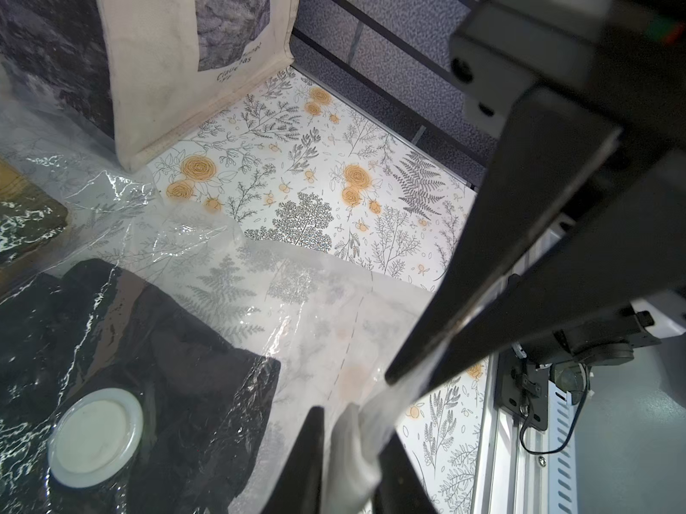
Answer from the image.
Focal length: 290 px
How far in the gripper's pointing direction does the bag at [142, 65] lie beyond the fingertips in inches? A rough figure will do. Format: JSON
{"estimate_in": 10}
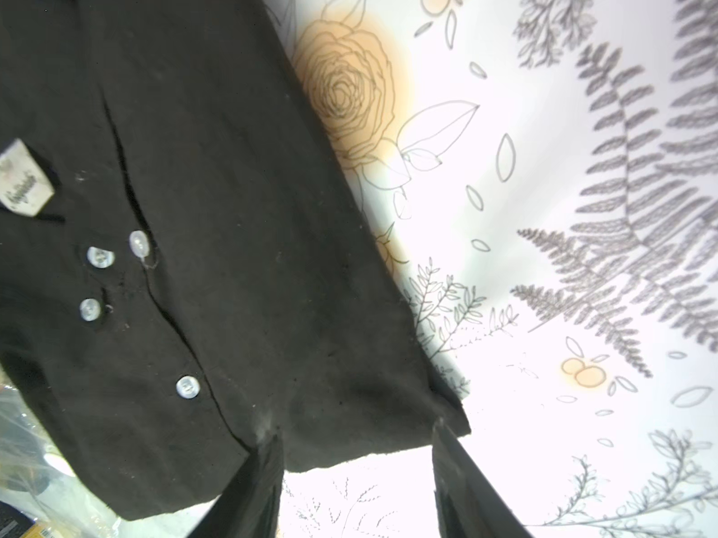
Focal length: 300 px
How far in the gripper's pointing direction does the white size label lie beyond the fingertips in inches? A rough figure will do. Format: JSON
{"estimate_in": 3}
